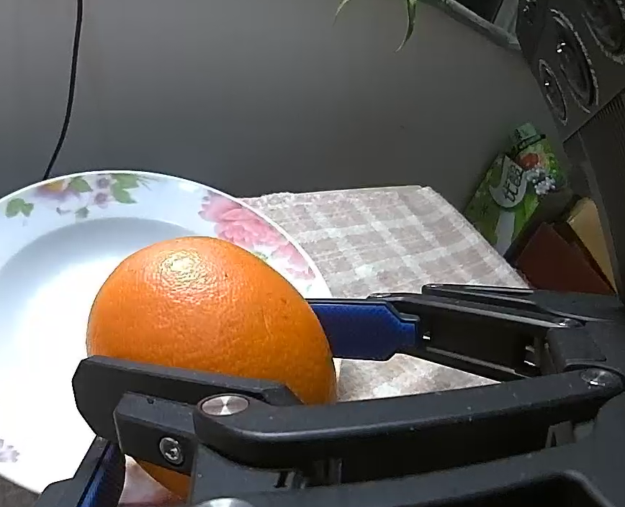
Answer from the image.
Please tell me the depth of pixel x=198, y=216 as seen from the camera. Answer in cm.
It's 23 centimetres away.

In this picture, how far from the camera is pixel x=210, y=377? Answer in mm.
It's about 70 millimetres away.

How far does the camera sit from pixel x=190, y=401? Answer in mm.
Pixel x=190, y=401 sits about 70 millimetres away.

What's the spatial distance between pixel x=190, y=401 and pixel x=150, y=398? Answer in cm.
That's roughly 1 centimetre.

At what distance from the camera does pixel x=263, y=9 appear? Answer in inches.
I'd say 14 inches.

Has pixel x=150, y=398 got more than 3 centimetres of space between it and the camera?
yes

